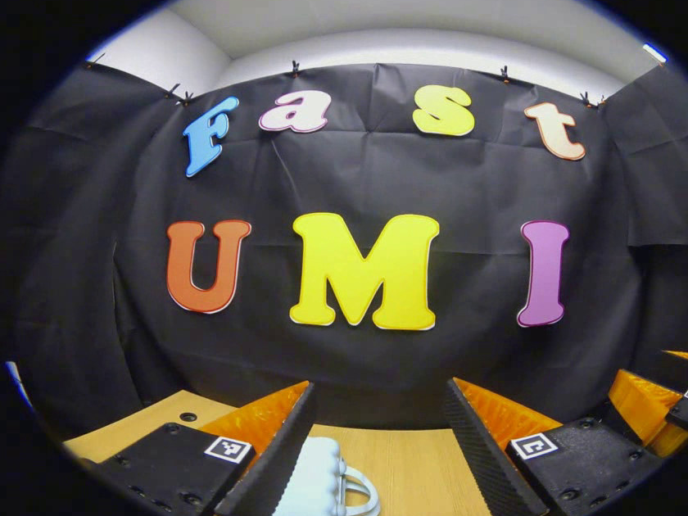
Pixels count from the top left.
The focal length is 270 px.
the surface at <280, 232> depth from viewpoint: 63.2 cm
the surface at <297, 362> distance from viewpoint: 57.5 cm
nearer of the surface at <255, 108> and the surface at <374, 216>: the surface at <374, 216>
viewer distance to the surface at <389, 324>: 54.3 cm
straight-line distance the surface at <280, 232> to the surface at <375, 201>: 24.4 cm
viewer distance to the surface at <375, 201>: 59.9 cm
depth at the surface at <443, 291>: 53.4 cm
